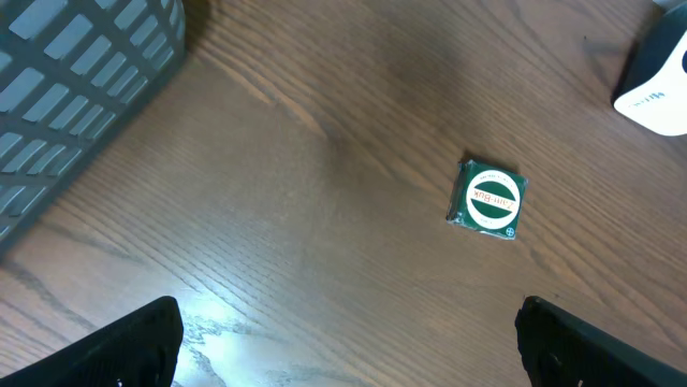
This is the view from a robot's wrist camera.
The green packet measures 0.064 m across.
